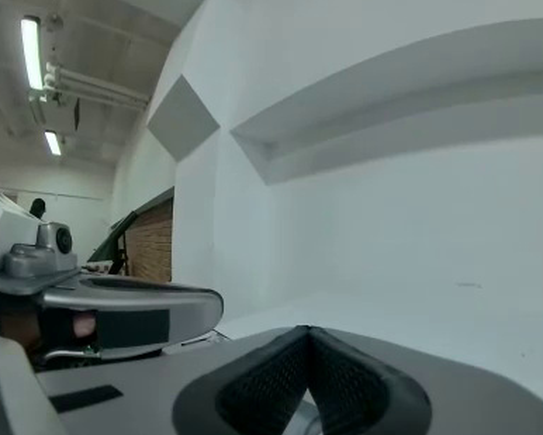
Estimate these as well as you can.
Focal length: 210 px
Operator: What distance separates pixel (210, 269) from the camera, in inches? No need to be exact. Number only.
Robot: 24
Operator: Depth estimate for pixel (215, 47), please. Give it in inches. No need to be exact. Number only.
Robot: 25
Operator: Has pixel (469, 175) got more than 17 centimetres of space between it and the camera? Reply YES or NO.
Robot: YES
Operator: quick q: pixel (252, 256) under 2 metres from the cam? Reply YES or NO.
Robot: YES
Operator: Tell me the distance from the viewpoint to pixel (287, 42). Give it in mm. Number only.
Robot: 499
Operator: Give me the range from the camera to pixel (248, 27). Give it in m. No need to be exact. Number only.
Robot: 0.69
